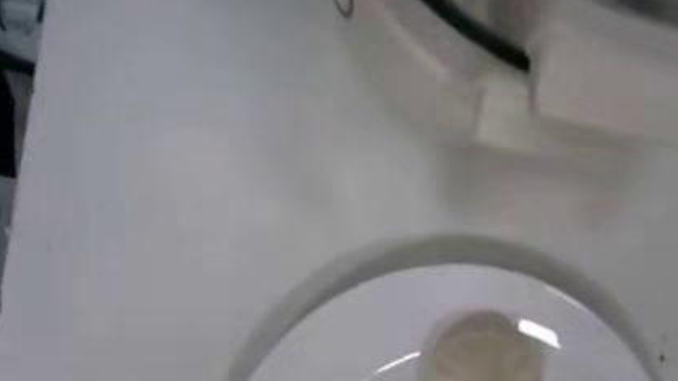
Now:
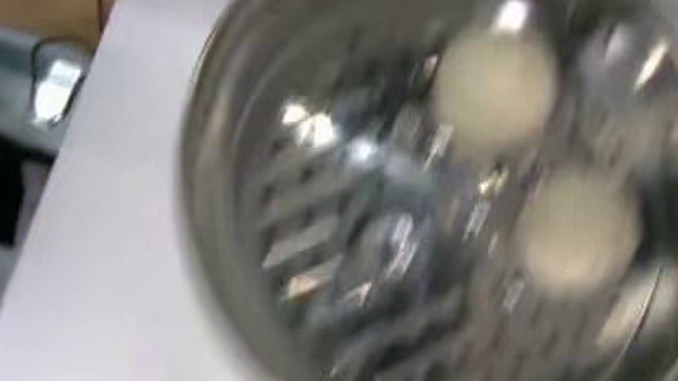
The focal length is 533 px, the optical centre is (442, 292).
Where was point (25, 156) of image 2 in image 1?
[7, 66]
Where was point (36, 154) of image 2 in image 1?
[18, 65]
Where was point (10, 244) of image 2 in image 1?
[10, 170]
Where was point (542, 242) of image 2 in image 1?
out of view
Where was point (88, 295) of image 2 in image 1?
[130, 79]
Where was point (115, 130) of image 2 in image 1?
out of view
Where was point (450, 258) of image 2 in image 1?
out of view
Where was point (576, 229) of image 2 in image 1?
out of view
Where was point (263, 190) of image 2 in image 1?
out of view
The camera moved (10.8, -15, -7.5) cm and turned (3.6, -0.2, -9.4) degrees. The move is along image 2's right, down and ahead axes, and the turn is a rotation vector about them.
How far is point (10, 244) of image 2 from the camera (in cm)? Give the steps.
In image 1: (10, 170)
Lens distortion: small
With the camera's turn undone = (10, 170) rotated by (-3.6, 0.2, 9.4) degrees = (43, 138)
Disparity in y = 138 - 244 = -106 px
Pixels from centre = 138 - 292 = -154 px
Depth = (focal length × move down - pixels from centre × move ahead) / disparity = (533 × (-15) - (-154) × (-7.5)) / (-106) = (-7995 - 1155) / (-106) = -9150 / (-106) = 86.3 cm
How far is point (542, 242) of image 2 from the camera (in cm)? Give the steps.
In image 1: out of view, so can't triangulate
Estimated depth ≈ 31.3 cm
